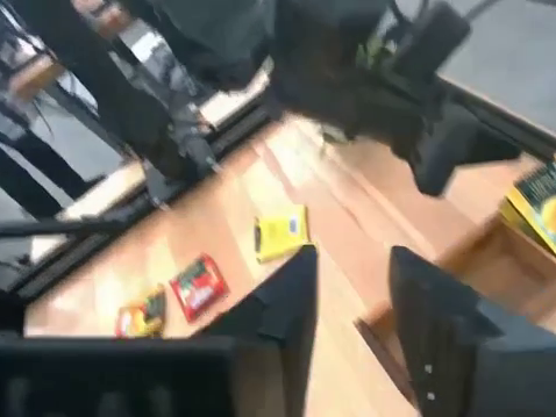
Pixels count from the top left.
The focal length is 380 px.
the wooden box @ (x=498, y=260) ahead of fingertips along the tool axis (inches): 9
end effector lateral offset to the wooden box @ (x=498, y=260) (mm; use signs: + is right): 157
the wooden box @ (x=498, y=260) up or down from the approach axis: down
